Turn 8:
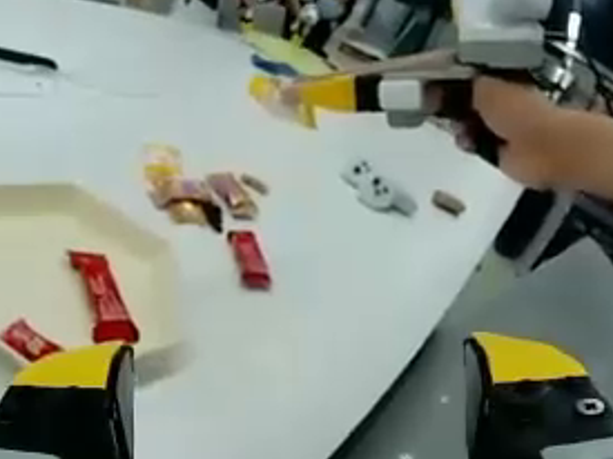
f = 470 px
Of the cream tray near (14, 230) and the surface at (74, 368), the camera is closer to the surface at (74, 368).
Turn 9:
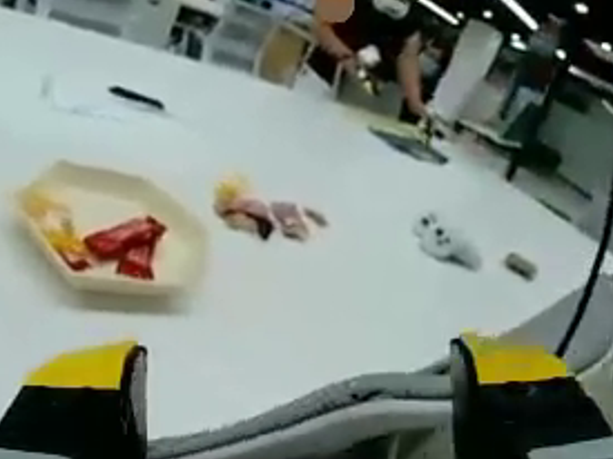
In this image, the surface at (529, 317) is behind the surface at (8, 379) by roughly 51.4 cm.
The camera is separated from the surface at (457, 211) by 119.7 cm.
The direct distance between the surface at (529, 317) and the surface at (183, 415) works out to 66.9 cm.
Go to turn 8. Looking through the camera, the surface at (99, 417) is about 8.2 cm away.
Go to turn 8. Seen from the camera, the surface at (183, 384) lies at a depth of 33.8 cm.
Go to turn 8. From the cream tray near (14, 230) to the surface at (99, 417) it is 34.5 cm.
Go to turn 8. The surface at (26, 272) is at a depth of 32.8 cm.
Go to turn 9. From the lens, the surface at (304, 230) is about 69.1 cm away.
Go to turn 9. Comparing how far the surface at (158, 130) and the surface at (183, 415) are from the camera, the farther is the surface at (158, 130).
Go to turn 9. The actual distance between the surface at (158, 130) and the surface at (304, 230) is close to 32.3 cm.
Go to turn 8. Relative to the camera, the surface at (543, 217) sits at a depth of 318.2 cm.
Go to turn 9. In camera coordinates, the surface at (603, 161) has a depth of 457.3 cm.
